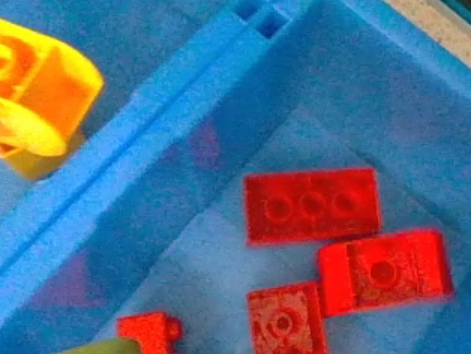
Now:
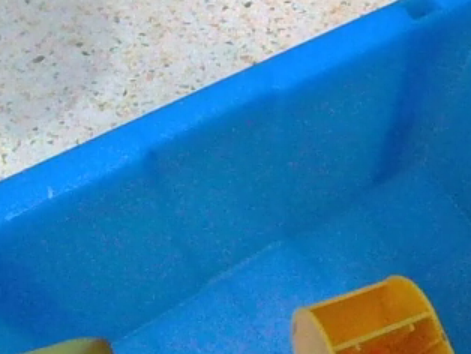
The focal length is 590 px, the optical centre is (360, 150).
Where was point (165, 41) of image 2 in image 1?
out of view
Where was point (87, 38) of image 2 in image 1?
out of view
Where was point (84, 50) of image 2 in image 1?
out of view
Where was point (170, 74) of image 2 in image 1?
out of view
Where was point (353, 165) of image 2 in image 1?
out of view
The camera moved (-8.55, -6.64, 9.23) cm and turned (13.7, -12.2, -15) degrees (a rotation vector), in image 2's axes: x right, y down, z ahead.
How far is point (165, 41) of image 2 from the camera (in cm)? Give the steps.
Same point in image 1: out of view, so can't triangulate
Estimated depth ≈ 29.4 cm
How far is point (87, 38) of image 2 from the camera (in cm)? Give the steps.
Same point in image 1: out of view, so can't triangulate
Estimated depth ≈ 28.9 cm
